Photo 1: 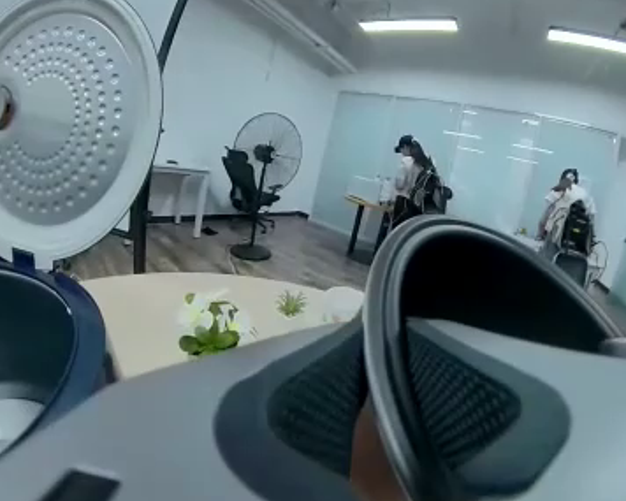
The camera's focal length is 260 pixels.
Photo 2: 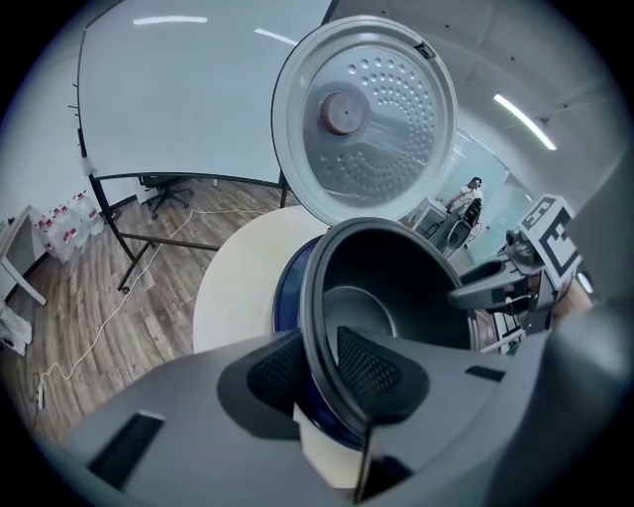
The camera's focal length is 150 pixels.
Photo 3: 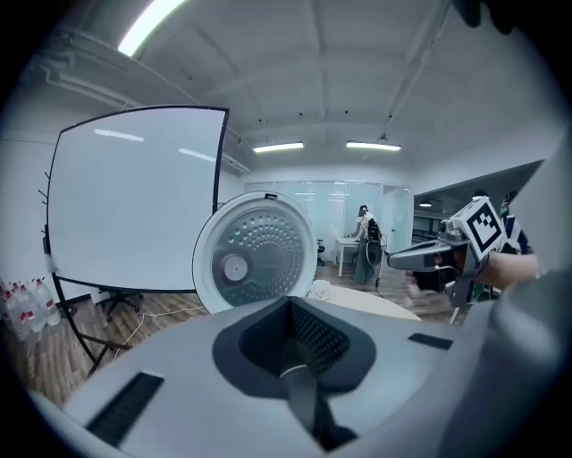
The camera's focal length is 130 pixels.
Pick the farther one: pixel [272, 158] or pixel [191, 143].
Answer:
Pixel [272, 158]
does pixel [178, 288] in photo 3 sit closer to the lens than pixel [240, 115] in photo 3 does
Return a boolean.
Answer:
True
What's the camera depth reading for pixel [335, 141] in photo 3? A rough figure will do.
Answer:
3.5 m
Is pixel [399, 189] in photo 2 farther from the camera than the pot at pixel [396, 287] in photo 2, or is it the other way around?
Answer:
Pixel [399, 189] in photo 2
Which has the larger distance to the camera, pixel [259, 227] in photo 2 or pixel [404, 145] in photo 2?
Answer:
Pixel [259, 227] in photo 2
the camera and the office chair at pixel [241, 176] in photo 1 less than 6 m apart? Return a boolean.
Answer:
True
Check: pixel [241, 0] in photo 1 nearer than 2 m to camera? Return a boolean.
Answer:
False
